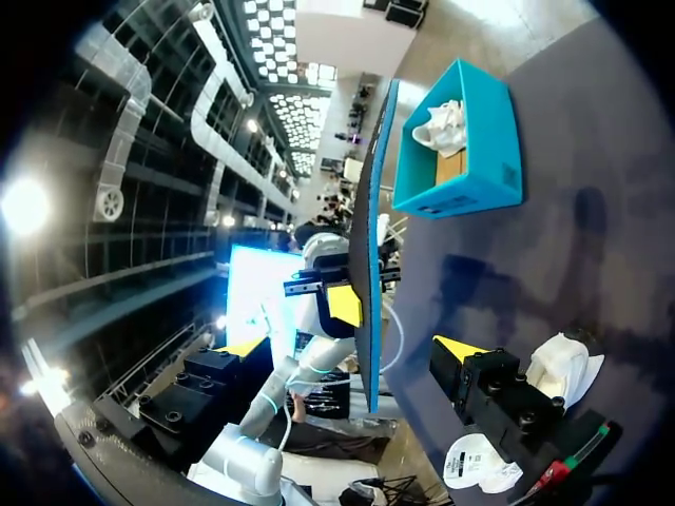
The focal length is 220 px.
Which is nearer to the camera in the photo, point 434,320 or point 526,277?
point 526,277

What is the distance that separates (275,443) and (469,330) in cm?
293.8

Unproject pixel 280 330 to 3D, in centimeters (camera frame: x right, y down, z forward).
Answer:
(-60.8, 60.0, 173.1)

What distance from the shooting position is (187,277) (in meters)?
4.768

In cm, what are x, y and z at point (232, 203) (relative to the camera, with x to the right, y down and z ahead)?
(-379.3, -174.8, 615.5)

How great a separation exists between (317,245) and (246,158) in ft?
24.586

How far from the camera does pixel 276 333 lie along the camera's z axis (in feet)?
5.672

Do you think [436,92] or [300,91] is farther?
[300,91]

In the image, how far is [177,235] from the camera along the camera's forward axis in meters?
4.230

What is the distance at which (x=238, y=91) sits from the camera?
14.531 feet

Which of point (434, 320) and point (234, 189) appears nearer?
point (434, 320)

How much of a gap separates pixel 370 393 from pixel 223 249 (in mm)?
7279

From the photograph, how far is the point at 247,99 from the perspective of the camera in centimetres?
496.1

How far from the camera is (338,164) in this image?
695.6 cm

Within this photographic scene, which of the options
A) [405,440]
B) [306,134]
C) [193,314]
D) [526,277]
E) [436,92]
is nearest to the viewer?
[526,277]

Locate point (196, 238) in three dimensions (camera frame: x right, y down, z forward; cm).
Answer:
(-424.6, -55.6, 496.7)

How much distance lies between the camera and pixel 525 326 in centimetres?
27.0

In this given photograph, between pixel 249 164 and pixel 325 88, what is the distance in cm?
355.0

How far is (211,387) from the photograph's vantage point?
55 mm

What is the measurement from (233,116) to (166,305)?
549.1 cm

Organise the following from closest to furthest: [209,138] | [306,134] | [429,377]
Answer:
[429,377] → [209,138] → [306,134]

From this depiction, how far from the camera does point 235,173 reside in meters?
5.835

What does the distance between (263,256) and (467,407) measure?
5.807 ft
